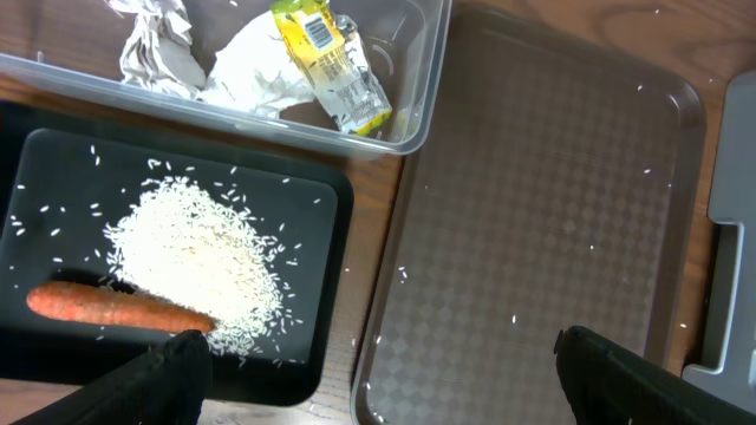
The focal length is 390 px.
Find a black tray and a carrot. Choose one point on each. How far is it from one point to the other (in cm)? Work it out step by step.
Black tray: at (53, 352), depth ≈ 29.6 cm
Carrot: at (62, 300), depth ≈ 28.1 cm
Difference across the image ≈ 4.8 cm
Depth difference = 29.6 - 28.1 = 1.5 cm
Total distance = √(difference across the image² + depth difference²) = √(4.8² + 1.5²) = 5.0 cm
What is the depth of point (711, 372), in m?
0.37
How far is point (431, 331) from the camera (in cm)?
34.8
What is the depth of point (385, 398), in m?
0.34
